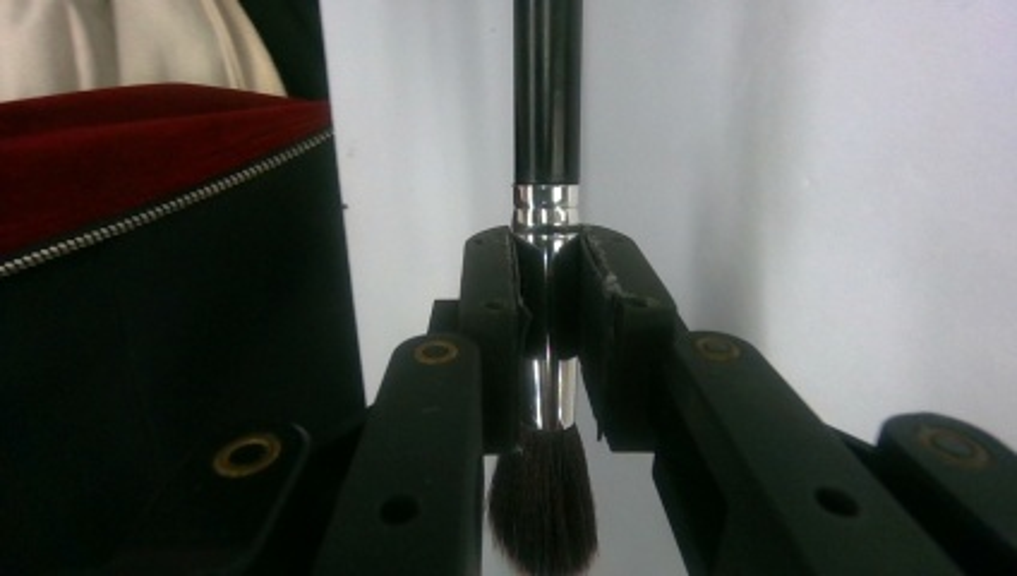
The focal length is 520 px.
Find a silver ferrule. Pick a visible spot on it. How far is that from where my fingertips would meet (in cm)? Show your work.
Where the fingertips would meet: pixel (549, 318), depth ≈ 11.2 cm
Silver ferrule: pixel (545, 219), depth ≈ 8.9 cm
Forward = object depth − fingertip depth = 8.9 − 11.2 = -2.3 cm
Right of the fingertips ≈ -0.2 cm
Down from the fingertips ≈ -1.8 cm
Distance = √(forward² + right² + down²) = √((-2.3)² + (-0.2)² + (-1.8)²) = 2.9 cm
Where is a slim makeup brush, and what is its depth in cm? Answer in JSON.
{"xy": [540, 517], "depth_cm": 9.1}
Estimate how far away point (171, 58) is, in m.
0.203
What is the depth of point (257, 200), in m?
0.198
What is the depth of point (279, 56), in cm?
22.3
